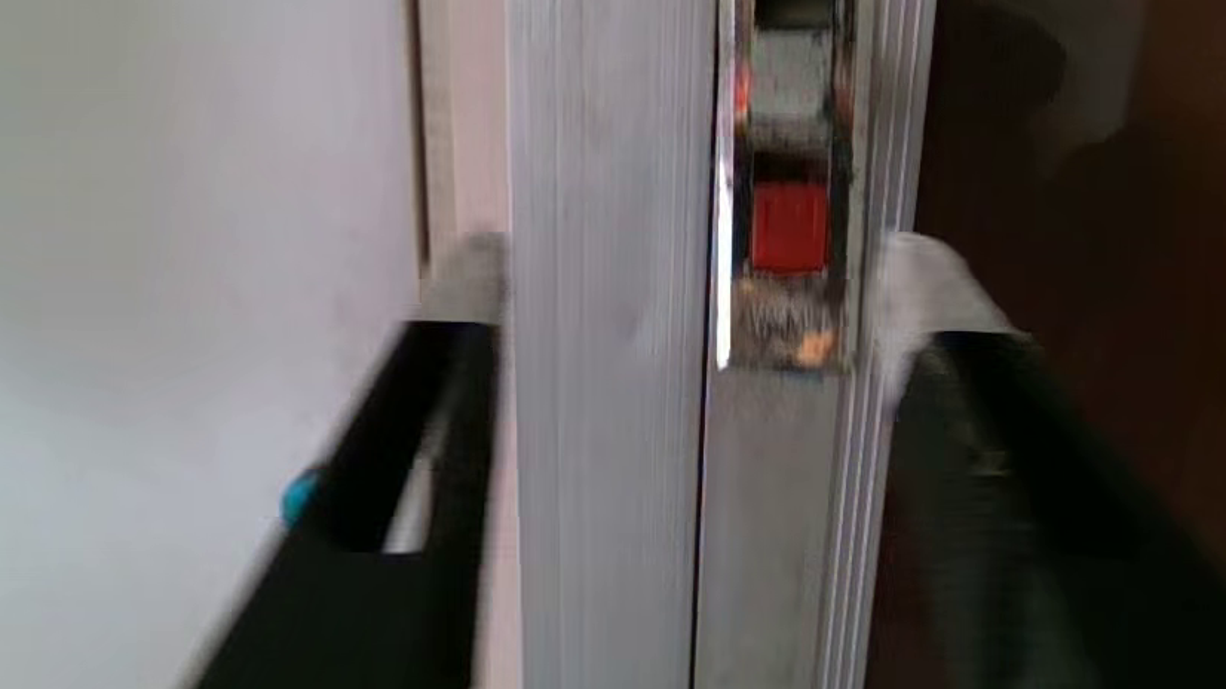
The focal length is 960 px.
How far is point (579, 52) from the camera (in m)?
0.141
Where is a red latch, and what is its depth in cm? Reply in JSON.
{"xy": [790, 223], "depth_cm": 13.6}
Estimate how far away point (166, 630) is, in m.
0.524
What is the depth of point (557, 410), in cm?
17.5
